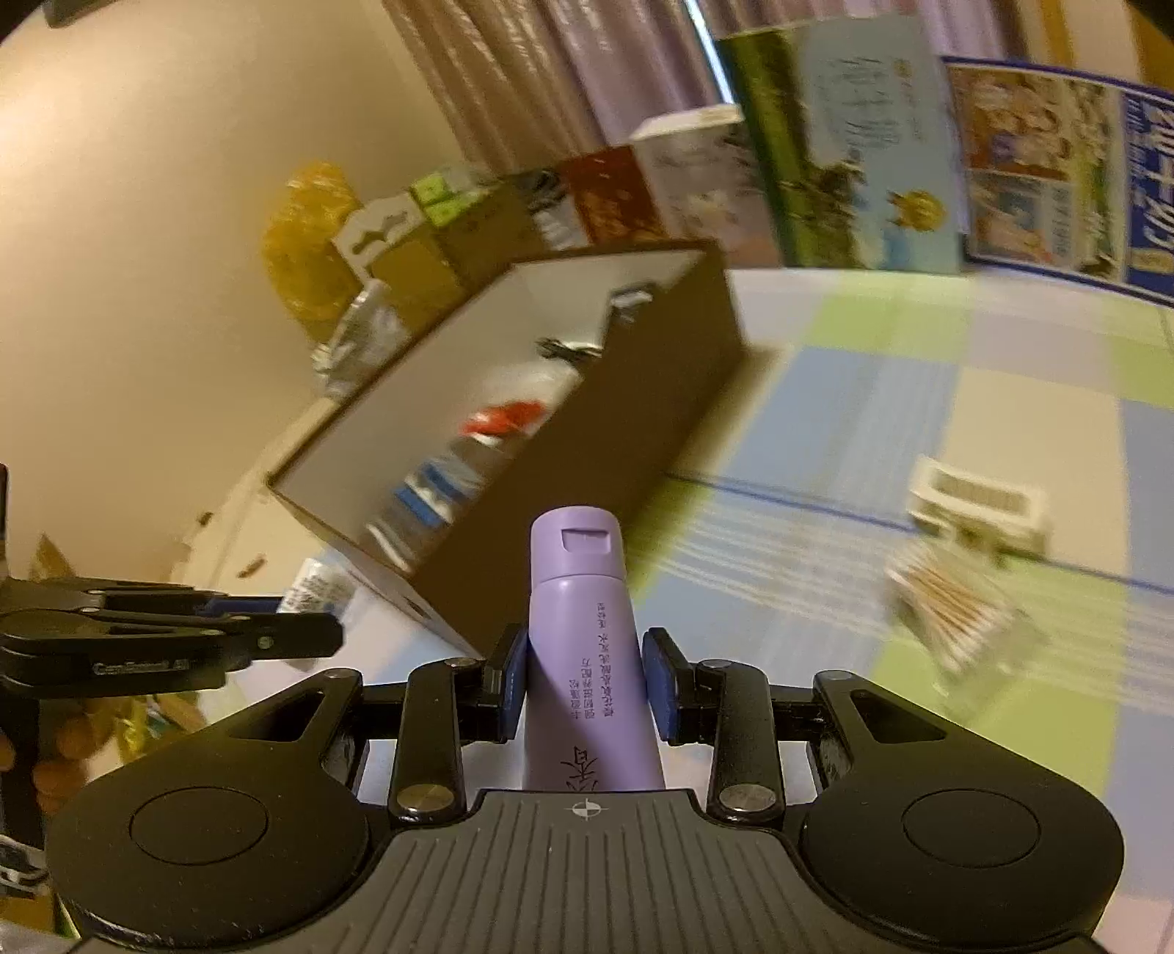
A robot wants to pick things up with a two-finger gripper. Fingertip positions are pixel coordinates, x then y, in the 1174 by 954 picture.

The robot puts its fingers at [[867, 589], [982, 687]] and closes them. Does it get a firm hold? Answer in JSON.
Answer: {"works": true}

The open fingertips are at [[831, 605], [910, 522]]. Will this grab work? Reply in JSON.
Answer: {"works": false, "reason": "misses"}

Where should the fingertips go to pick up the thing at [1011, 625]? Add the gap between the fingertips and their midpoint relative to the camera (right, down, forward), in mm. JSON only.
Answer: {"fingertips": [[906, 653], [981, 574]], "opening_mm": 67, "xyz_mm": [192, 56, 244]}

